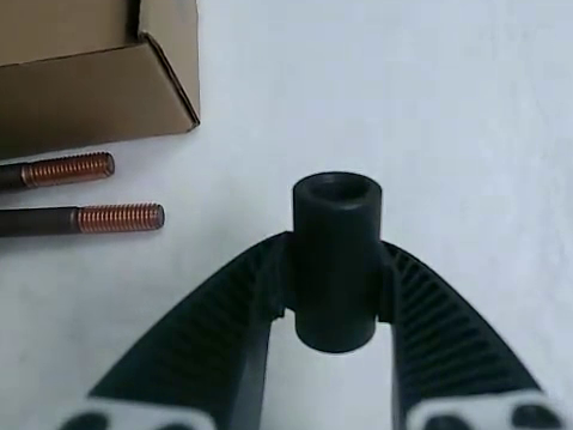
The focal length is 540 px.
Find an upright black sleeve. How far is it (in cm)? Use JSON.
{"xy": [334, 260], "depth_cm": 11.4}
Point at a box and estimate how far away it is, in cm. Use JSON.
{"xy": [69, 8], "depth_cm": 23.0}
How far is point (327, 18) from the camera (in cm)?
22.3
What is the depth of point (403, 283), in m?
0.114
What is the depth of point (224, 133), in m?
0.203
